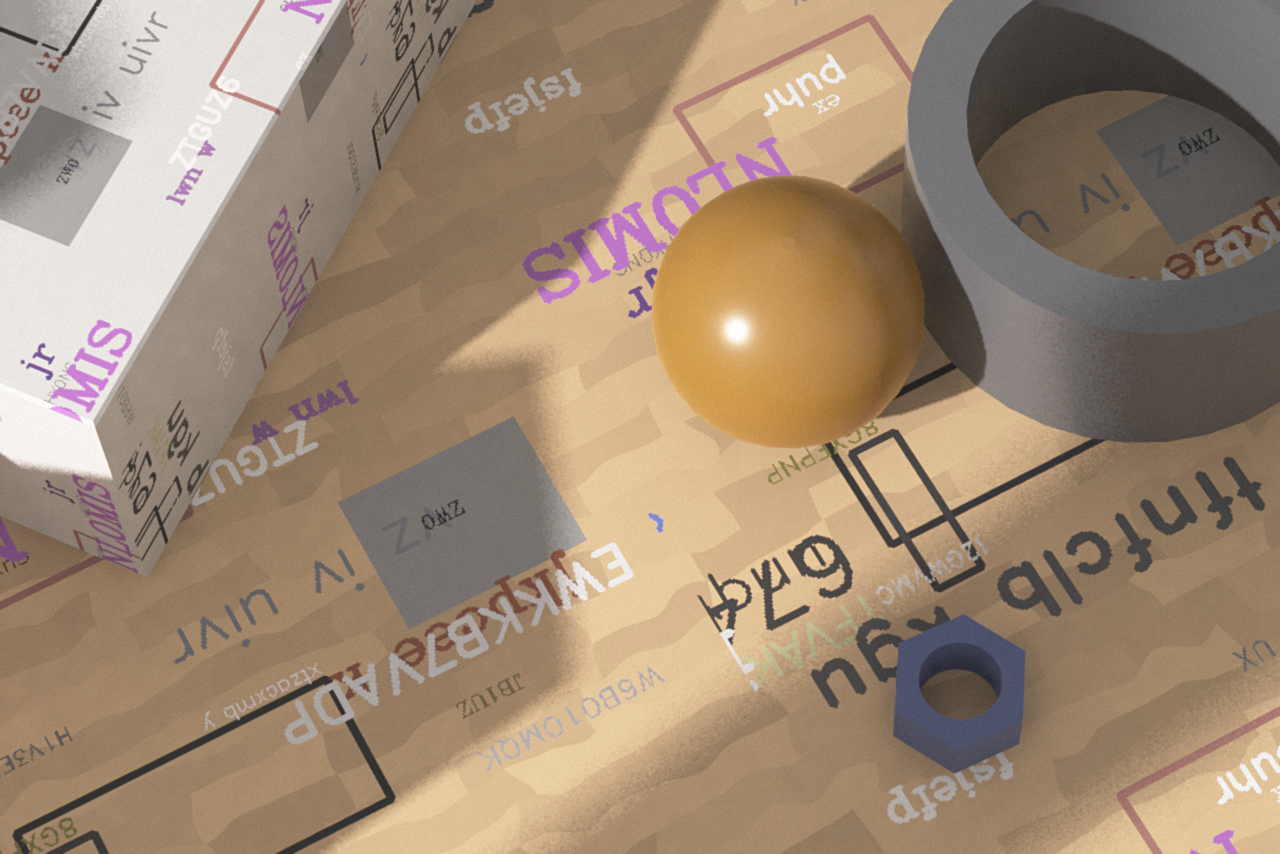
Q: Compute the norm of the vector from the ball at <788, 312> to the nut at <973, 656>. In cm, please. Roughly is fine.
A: 8
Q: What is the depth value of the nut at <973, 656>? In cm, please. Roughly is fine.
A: 76
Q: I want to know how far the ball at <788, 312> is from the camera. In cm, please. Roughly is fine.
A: 75
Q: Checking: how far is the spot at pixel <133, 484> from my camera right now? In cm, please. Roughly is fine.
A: 76
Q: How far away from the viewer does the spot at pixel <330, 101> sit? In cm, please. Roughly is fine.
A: 78
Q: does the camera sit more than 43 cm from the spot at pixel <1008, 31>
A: yes
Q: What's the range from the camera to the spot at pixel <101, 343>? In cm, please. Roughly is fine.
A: 73
